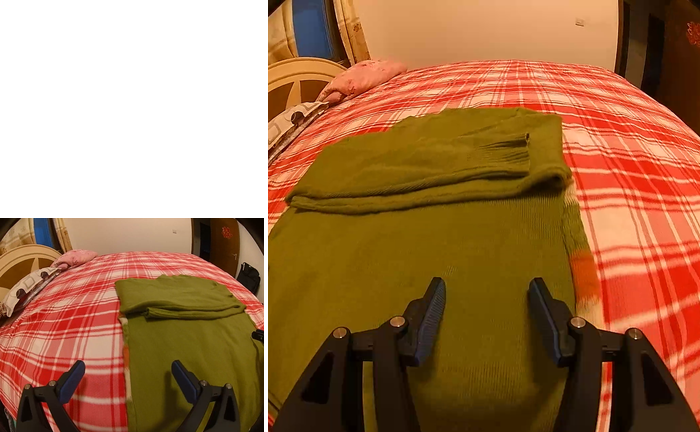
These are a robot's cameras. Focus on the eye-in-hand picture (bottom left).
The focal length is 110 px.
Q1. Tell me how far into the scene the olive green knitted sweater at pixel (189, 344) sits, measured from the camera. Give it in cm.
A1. 14.3 cm

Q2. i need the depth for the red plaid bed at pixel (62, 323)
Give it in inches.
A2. 8.2 in

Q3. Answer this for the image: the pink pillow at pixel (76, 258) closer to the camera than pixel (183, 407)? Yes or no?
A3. No

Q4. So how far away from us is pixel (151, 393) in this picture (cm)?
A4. 10.0 cm

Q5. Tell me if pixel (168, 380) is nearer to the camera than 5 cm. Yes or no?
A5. No

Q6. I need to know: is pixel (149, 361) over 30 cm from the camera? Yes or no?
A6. No

